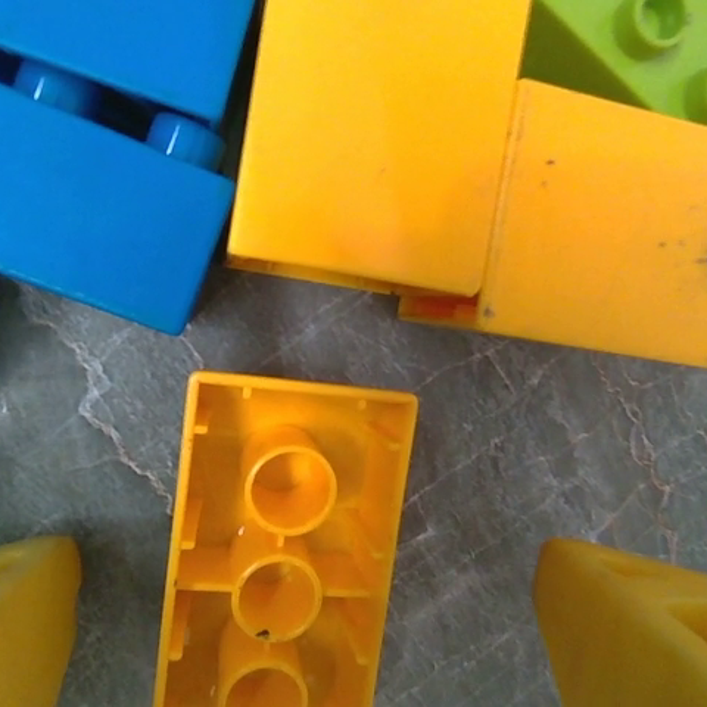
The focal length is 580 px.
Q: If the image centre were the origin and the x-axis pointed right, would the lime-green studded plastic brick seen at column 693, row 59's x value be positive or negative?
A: positive
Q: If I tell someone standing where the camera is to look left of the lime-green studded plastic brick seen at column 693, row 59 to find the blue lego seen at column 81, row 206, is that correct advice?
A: yes
